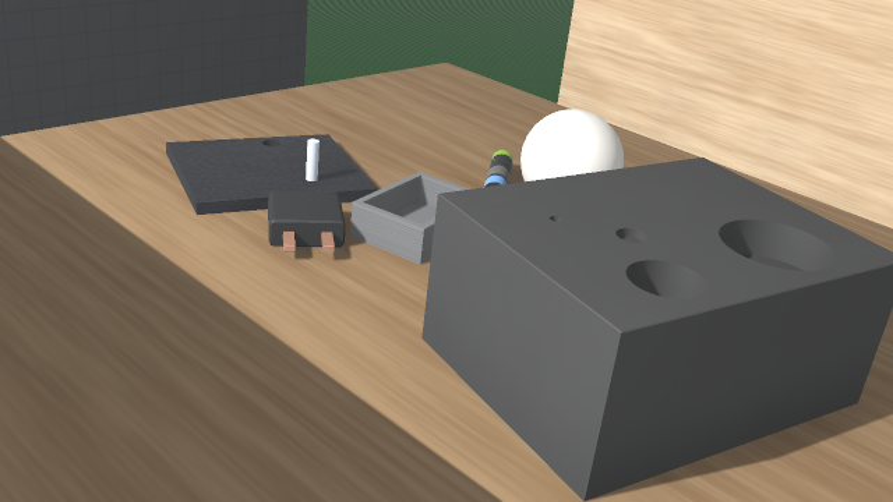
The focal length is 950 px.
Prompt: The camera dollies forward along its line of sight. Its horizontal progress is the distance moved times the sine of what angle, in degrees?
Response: about 64°

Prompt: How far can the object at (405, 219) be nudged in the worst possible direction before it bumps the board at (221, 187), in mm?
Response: about 21 millimeters

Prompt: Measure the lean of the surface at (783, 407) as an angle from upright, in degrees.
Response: about 0°

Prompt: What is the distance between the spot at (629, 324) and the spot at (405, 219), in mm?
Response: about 223 millimeters

